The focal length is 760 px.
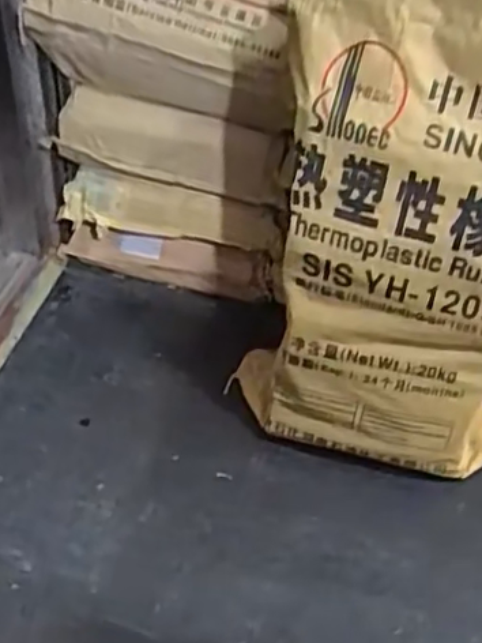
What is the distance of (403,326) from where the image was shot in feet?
3.503

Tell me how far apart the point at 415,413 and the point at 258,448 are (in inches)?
11.03

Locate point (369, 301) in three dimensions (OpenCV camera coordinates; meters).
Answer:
(0.181, -0.027, 1.069)

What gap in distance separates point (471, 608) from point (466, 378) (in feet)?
1.097

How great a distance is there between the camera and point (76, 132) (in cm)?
141.4

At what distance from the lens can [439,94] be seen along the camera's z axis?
0.922 m

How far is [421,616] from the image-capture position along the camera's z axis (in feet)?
3.395

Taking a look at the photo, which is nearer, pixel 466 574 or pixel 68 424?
pixel 466 574

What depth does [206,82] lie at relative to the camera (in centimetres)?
133.3

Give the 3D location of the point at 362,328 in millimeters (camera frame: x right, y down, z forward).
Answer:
(174, 11, 1086)

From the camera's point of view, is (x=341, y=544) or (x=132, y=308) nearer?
(x=341, y=544)

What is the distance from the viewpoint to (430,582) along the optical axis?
42.52 inches

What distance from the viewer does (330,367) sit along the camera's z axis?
1135 mm

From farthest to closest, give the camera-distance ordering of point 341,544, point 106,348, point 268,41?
point 106,348
point 268,41
point 341,544

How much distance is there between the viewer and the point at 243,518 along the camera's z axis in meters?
1.159

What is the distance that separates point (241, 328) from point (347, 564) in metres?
0.556

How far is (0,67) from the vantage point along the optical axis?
1398 mm

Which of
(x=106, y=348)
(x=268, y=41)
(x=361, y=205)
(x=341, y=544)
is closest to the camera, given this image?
(x=361, y=205)

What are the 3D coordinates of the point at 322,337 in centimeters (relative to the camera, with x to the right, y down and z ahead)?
(11.9, 2.4, 111.3)

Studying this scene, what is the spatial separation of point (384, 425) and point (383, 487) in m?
0.132

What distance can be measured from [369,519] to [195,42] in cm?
82.7

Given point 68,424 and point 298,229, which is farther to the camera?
point 68,424

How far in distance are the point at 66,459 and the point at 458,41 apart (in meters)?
0.833
